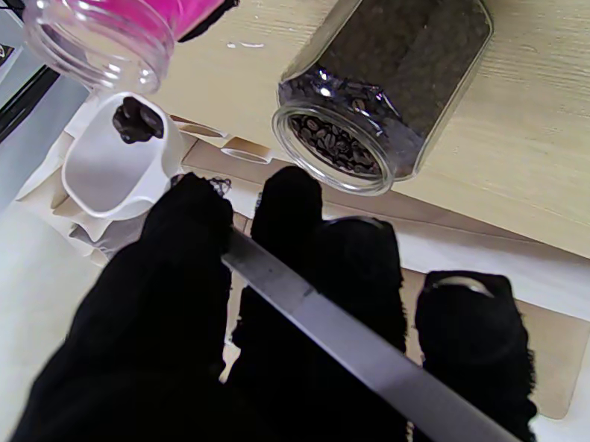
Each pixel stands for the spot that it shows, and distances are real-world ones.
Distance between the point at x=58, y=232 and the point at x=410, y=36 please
0.905 metres.
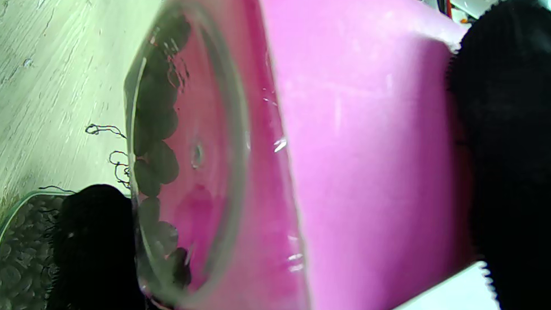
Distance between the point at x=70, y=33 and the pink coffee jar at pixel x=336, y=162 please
0.299 metres.
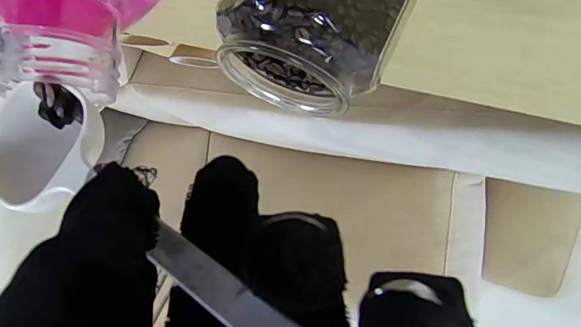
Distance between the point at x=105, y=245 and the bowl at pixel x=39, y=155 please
0.069 metres.
